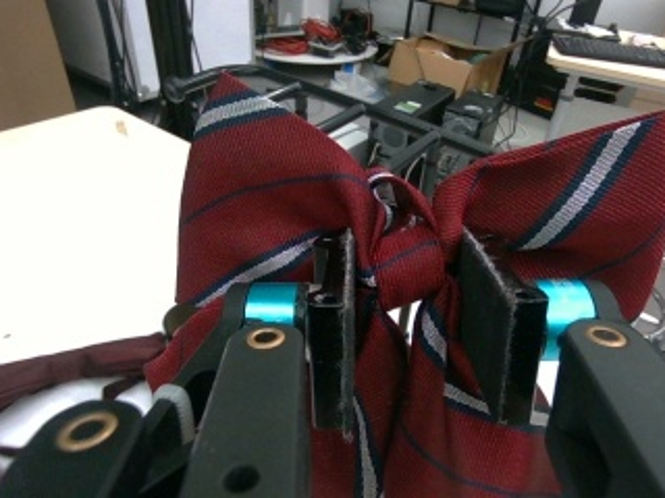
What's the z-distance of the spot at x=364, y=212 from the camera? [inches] I'd estimate 3.8 inches.
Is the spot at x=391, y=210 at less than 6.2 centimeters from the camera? No
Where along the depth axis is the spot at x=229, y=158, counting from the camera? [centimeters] The camera is 9.9 centimeters from the spot at x=229, y=158.
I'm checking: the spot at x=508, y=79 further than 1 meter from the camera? Yes
